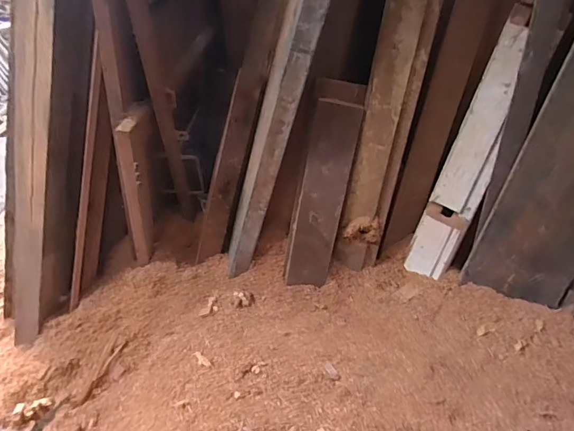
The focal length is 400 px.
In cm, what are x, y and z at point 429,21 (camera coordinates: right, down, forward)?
(35.0, -47.3, 96.6)

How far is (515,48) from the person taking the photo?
965mm

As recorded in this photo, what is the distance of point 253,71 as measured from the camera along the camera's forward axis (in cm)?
115.3

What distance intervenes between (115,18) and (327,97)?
1.831 ft

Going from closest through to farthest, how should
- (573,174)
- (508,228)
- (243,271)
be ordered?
(573,174) < (508,228) < (243,271)

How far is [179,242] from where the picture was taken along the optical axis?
147.9 cm

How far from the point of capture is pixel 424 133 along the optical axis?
113.1cm

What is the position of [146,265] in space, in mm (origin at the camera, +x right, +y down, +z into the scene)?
(-479, 173, 1392)

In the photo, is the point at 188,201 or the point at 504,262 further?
the point at 188,201

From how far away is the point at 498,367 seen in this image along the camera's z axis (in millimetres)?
1047

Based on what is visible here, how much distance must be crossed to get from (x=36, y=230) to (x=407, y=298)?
118.6cm

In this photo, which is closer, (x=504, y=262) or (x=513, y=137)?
(x=513, y=137)

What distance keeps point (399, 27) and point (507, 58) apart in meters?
0.284

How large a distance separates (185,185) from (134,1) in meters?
0.578

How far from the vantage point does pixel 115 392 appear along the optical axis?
4.253 feet

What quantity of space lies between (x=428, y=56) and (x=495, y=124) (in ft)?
0.834

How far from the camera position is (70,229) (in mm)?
1326

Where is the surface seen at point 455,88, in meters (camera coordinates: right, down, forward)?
(0.455, -0.344, 1.066)

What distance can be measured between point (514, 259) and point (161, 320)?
1.126 meters

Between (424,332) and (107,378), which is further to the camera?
(107,378)

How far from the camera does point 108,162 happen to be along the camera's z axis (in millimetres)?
1295

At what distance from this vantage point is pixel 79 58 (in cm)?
112.3

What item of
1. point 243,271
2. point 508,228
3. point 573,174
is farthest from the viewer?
point 243,271
